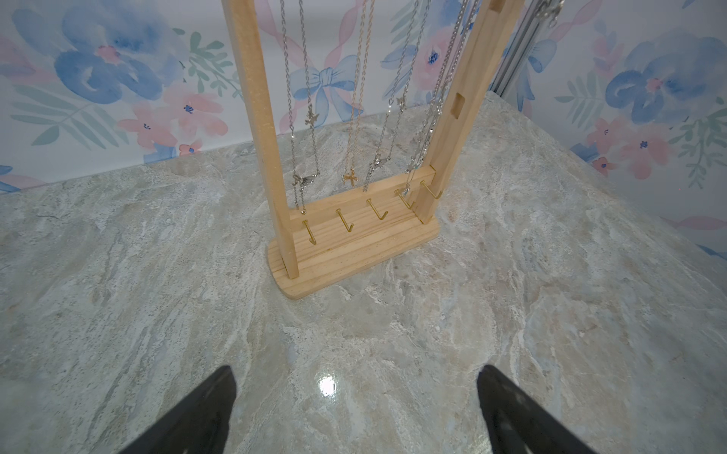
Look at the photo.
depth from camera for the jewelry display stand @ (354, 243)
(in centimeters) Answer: That's 35.3 cm.
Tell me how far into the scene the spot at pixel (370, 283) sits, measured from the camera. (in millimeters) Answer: That's 336 mm.
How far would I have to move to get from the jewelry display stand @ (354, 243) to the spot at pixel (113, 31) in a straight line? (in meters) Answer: roughly 0.387 m
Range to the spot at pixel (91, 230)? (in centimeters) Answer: The camera is 33.7 cm from the spot at pixel (91, 230).
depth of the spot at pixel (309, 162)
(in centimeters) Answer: The spot at pixel (309, 162) sits about 45.4 cm away.
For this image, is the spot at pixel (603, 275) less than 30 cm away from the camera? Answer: No.
